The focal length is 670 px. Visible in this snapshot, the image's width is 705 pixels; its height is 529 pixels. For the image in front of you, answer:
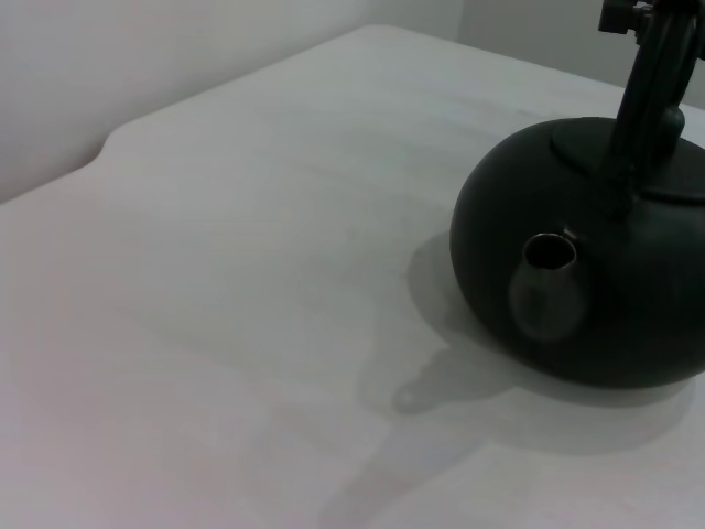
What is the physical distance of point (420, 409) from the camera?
0.266 meters

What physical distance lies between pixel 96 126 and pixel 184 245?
0.145 m

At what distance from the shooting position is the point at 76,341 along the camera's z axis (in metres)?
0.278

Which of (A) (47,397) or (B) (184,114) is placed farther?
(B) (184,114)

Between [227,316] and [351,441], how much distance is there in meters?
0.087

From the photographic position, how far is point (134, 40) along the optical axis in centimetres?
43.9

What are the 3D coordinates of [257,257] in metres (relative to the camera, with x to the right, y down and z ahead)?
(-0.045, -0.005, 0.341)

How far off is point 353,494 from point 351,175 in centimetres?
24.1

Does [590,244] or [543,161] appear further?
[543,161]

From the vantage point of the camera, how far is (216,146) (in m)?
0.442

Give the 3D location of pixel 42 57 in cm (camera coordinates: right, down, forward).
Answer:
(-17.0, -11.8, 38.1)

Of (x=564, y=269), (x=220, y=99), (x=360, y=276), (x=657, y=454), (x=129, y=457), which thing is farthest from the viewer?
(x=220, y=99)

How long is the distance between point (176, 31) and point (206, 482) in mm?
346

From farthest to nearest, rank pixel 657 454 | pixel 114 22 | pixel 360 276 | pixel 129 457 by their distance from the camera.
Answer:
1. pixel 114 22
2. pixel 360 276
3. pixel 657 454
4. pixel 129 457

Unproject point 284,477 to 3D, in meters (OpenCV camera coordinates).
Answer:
(-0.021, 0.073, 0.232)

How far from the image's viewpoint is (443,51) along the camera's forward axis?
67.1 cm

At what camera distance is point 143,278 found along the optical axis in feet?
1.042

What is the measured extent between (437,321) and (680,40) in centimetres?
15.1

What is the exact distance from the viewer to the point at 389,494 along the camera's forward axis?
0.232m

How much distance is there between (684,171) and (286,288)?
0.578 ft

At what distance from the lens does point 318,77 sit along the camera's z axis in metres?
0.572

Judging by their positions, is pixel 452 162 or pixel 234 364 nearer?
pixel 234 364

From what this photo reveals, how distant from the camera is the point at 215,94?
51.3 cm
